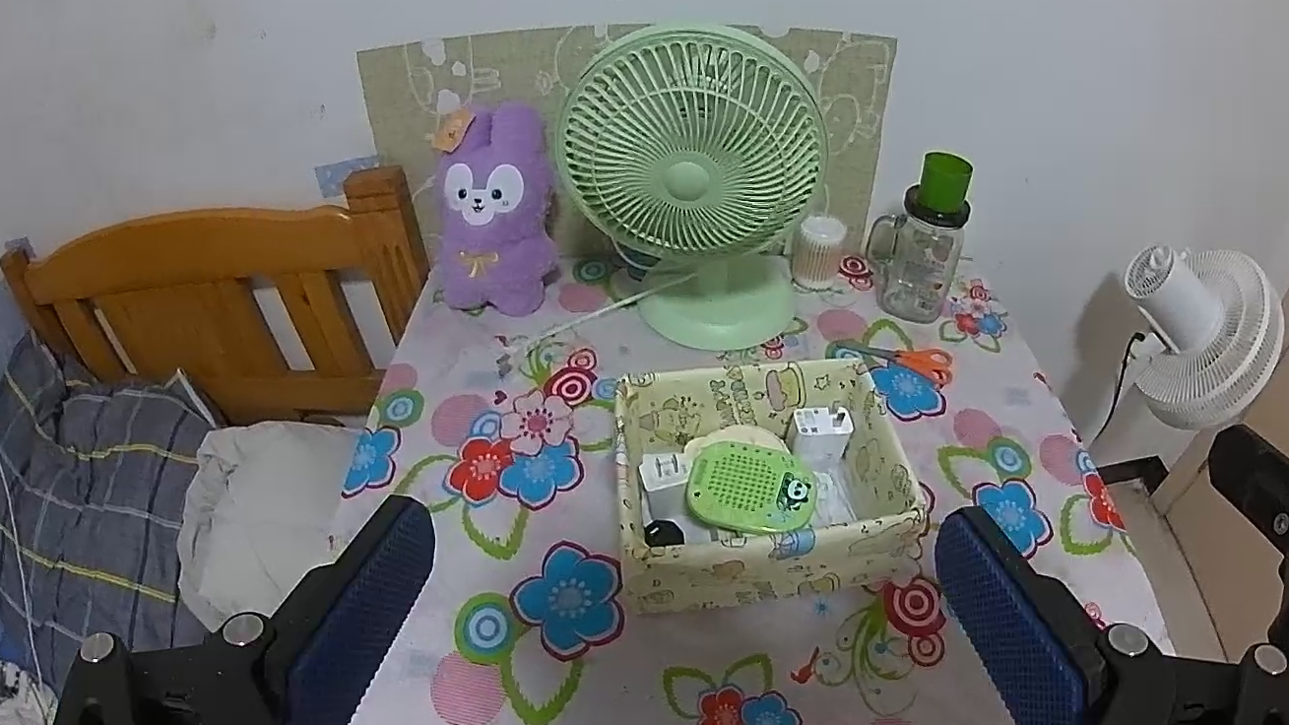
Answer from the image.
Operator: After rotating the photo 90 degrees counterclockwise, is the purple plush toy lower or higher than the white fan seen at (1195, 393)?
Robot: lower
Operator: To put the white fan seen at (1195, 393) at the image centre by sliding the object itself, should it move right or left?
Robot: left
Operator: Is it false that the white fan seen at (1195, 393) is closer to the camera than the green desk fan seen at (692, 135)?
Robot: yes
Operator: If you slide a card upward over the picture from the bottom, which of the purple plush toy or the white fan seen at (1195, 393) disappears sooner?
Robot: the white fan
Operator: Suppose a sheet of paper hides the photo's right half. Would most of the green cap seen at (944, 179) be hidden?
Robot: yes
Operator: In the camera image, is it false that the green cap seen at (944, 179) isn't on the green desk fan seen at (692, 135)'s left?
Robot: no
